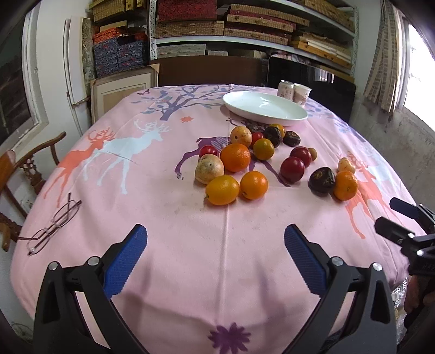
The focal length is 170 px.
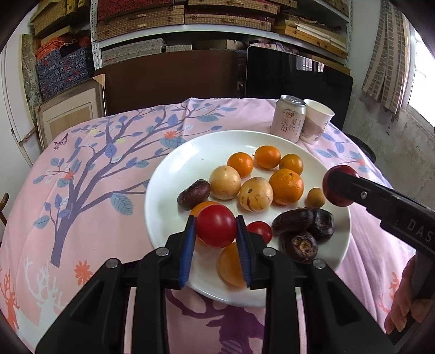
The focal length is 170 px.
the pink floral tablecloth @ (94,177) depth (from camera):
23 cm
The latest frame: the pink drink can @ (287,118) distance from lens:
28 cm
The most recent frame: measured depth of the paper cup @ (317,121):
28 cm
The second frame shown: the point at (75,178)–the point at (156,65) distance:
85 cm
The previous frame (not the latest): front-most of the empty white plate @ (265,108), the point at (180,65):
the empty white plate @ (265,108)
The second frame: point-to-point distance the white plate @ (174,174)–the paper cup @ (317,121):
29 cm
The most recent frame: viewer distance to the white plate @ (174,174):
22 cm
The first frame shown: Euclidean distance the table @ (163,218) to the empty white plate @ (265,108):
46 cm
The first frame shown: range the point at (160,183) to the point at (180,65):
124 cm
